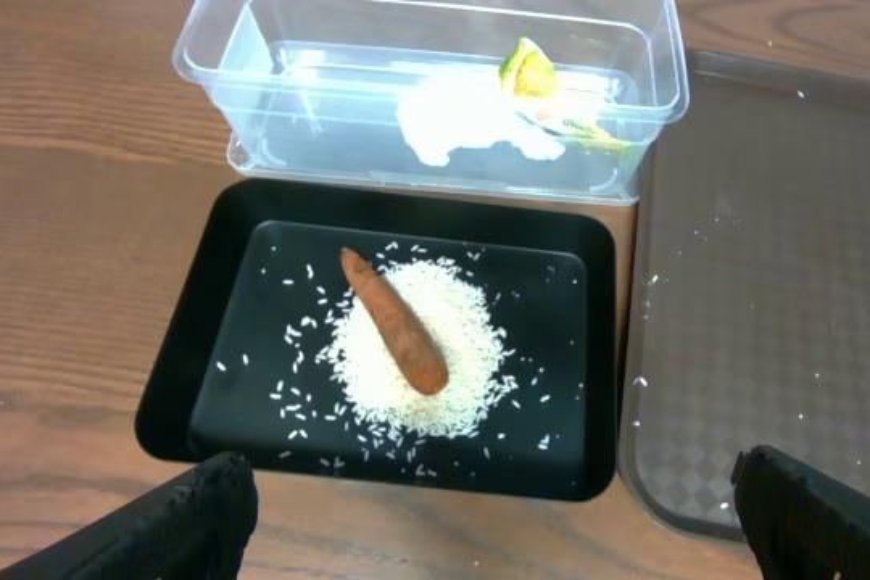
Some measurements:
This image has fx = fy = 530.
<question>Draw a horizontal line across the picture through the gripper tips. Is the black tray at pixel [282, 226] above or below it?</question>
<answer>above</answer>
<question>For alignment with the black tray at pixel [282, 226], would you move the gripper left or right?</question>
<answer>left</answer>
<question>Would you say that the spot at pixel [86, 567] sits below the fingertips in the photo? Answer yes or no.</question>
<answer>yes</answer>
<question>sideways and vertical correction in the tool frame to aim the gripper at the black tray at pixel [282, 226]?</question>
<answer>15.5 centimetres to the left; 5.5 centimetres down</answer>
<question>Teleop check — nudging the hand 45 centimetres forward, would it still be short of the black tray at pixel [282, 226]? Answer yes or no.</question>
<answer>no</answer>
